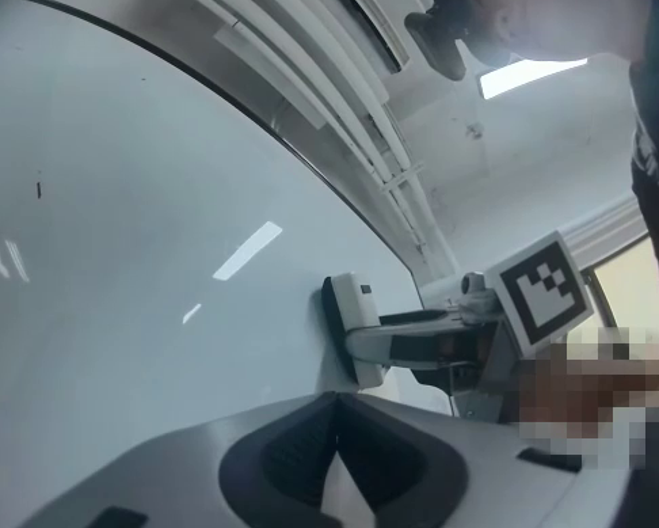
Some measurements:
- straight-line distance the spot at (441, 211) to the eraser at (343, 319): 279.5 cm
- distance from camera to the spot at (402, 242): 260.0 cm
